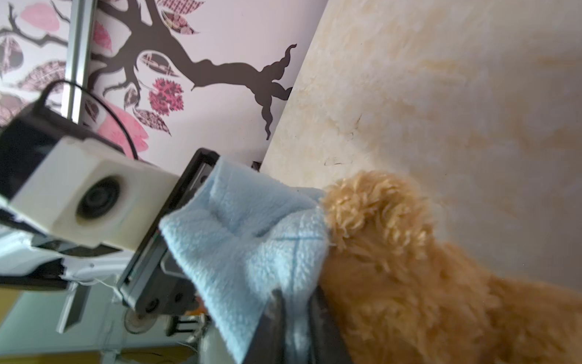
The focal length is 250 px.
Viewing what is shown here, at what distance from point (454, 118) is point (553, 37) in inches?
3.32

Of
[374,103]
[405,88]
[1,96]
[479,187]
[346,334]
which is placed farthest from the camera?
[1,96]

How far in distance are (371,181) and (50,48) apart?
67.9 cm

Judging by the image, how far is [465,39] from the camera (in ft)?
0.784

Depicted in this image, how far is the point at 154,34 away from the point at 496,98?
0.615m

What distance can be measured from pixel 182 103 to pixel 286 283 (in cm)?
62.1

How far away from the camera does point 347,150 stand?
37.1 centimetres

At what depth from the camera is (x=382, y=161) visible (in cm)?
30.8

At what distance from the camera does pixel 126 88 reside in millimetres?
556

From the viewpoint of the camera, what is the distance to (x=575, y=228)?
0.159 meters

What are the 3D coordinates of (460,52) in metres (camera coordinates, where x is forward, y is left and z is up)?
(0.241, -0.174, 0.124)

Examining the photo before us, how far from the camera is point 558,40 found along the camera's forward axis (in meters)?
0.177

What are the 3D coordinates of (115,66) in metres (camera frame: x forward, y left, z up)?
(0.529, 0.384, 0.239)

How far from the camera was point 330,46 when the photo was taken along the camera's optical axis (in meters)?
0.473

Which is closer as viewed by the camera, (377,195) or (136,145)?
(377,195)

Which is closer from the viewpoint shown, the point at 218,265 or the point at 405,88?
the point at 218,265

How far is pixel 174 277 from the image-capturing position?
0.526 feet

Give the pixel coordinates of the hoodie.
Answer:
(257,240)
